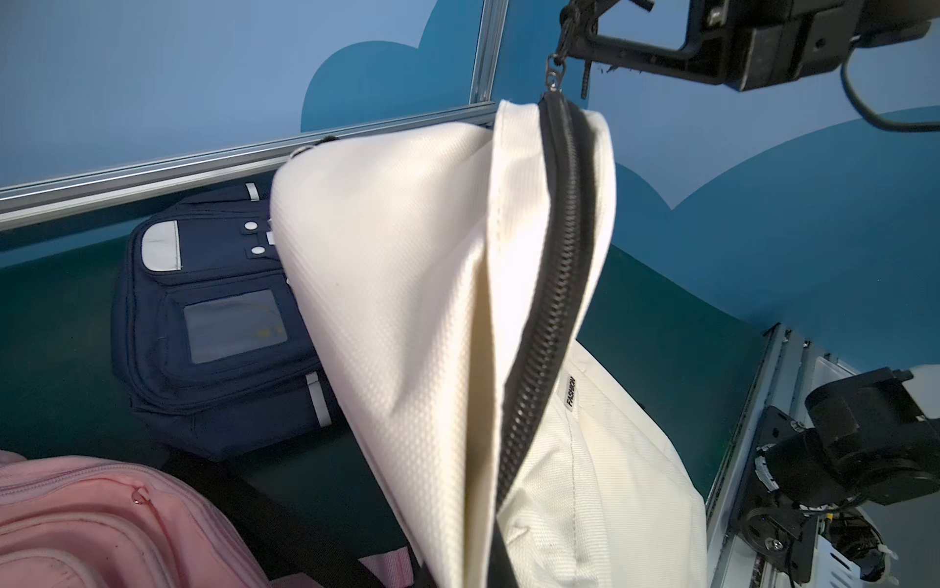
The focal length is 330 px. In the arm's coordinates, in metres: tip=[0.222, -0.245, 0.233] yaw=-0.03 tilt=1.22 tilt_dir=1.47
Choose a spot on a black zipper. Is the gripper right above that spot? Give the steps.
Black zipper: at (554, 306)
Going straight down, the gripper lands at: (417, 577)
Offset right in the picture ≈ 0.015 m
Offset up in the picture ≈ 0.029 m
Picture right, in the arm's axes = (cos(yaw), sin(yaw)) = (cos(-0.03), sin(-0.03)) = (1.000, -0.030)
Picture up, in the arm's axes = (-sin(yaw), cos(yaw)) = (0.030, 1.000)
Move = offset right * picture right + offset up * picture up = 0.015 * (1.000, -0.030) + 0.029 * (0.030, 1.000) = (0.016, 0.029) m
Target = tip + move = (0.222, -0.245) + (0.016, 0.029) = (0.238, -0.216) m
Distance to move = sqrt(0.016^2 + 0.029^2) = 0.033 m
Lined up (within 0.02 m)? 0.033 >= 0.02, so no
